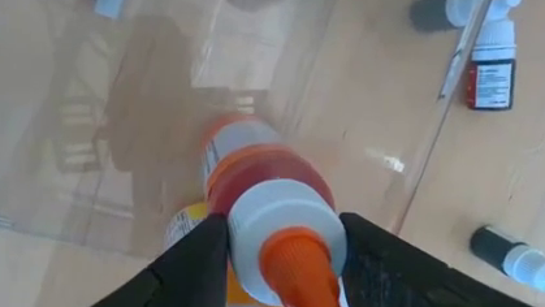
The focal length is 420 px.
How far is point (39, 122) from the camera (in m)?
0.175
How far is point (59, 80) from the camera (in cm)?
17.3
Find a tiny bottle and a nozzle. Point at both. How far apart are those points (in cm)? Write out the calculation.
Tiny bottle: at (507, 254), depth ≈ 20.7 cm
Nozzle: at (294, 258), depth ≈ 8.5 cm
Difference in the image plane ≈ 12.5 cm
Depth difference = 20.7 − 8.5 = 12.2 cm
Total distance = √(difference in the image plane² + depth difference²) = √(12.5² + 12.2²) = 17.5 cm
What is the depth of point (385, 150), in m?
0.209
